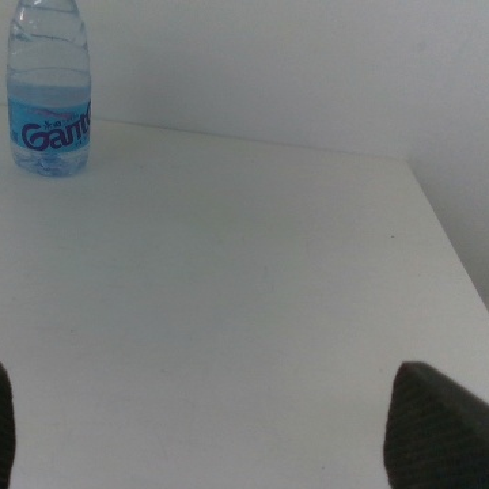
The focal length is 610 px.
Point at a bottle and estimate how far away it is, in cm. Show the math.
Location: (49, 56)
Opposite edges: (7, 88), (90, 88)
Apparent size = 90 - 7 = 83 px
True size ≈ 6.4 cm
Distance from the camera = focal length · true size / apparent size = 610 · 6.4 / 83 = 47.0 cm
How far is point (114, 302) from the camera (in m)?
0.390
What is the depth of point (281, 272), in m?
0.442
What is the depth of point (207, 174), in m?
0.562
